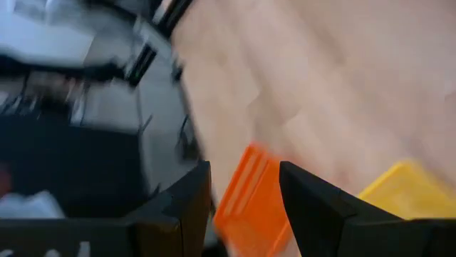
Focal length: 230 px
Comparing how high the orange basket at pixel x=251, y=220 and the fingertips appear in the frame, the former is lower.
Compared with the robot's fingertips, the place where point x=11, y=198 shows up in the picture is lower.
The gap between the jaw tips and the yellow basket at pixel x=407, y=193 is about 24.2 centimeters.
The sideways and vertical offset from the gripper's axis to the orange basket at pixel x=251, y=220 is 3.2 centimeters to the right and 23.0 centimeters down.
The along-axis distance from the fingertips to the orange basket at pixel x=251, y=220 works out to 22.3 centimeters.
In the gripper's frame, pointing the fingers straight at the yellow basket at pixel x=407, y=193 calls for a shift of 18.9 centimeters to the right and 9.7 centimeters down.
